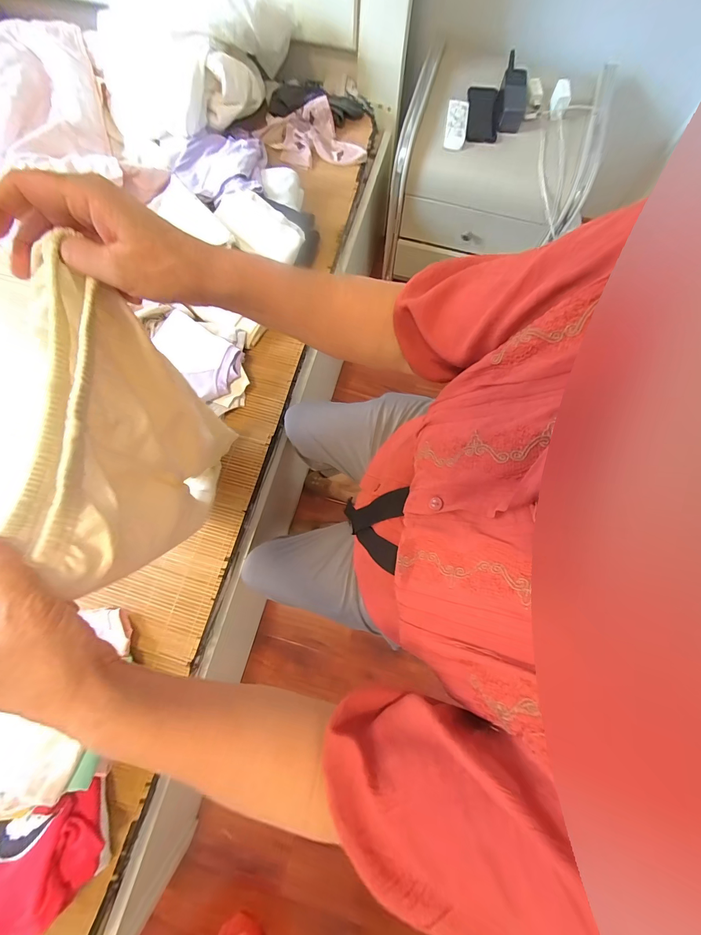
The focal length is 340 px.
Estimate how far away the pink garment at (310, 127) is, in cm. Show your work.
Endpoints: (253, 133), (367, 155)
Actual size ≈ 30.9 cm
Size in the image = √((367 − 253)² + (155 − 133)²) = 116 px
Distance from the camera = focal length × actual size ÷ size in the image = 340 × 30.9 ÷ 116 = 90.6 cm
